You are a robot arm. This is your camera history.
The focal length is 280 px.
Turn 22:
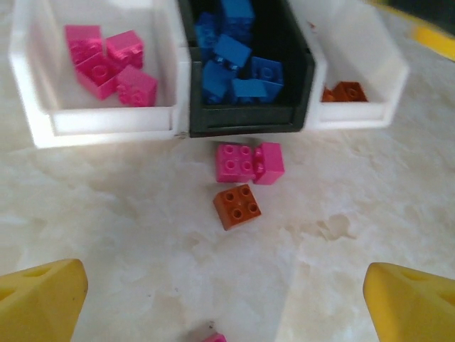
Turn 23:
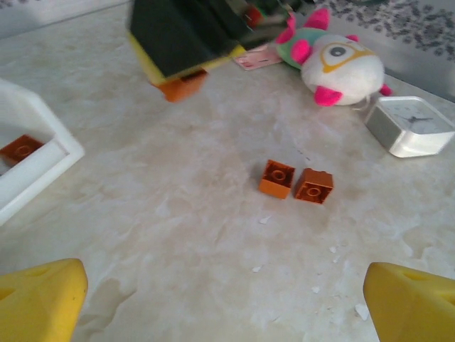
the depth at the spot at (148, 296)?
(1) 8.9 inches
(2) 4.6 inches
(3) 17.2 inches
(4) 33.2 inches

1

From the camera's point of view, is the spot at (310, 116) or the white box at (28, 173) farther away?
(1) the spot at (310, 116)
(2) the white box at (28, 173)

1

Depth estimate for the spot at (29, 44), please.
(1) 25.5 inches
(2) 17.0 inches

2

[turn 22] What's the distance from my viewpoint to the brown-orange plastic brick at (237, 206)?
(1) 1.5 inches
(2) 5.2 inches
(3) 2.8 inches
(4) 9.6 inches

4

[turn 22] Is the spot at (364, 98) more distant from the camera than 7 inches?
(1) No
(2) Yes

2

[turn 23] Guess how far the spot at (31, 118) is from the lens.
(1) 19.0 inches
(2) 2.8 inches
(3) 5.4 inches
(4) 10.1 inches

4

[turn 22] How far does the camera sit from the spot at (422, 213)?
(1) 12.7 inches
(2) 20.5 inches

1

